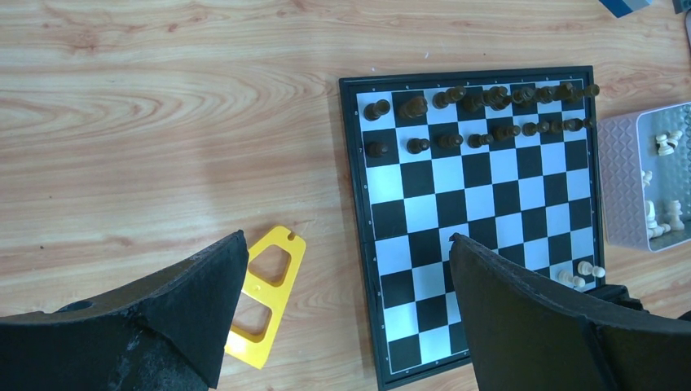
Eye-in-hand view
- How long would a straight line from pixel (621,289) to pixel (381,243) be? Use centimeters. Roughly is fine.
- 21 cm.
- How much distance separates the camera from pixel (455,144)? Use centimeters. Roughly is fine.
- 34 cm.
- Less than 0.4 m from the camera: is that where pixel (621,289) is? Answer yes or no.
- Yes.
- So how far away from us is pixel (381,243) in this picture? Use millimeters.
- 351 mm.
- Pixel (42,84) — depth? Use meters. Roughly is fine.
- 0.28 m.
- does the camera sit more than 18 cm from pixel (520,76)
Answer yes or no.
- Yes.
